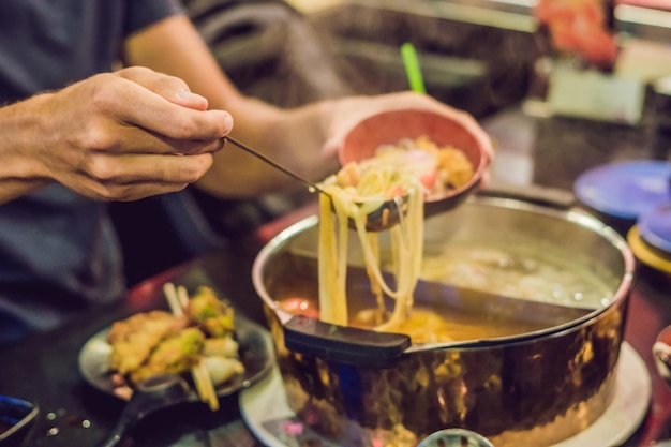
Can the hand, opened 7 centimetres, get around the bowl of noodles at 421,152? Write 1 for yes and 0 for no.
0
Give me a length estimate for the small dish at 248,357. Tell me briefly.
Looks like 14.8 centimetres.
The green straw or the small dish at 248,357, farther from camera? Tell me briefly.
the green straw
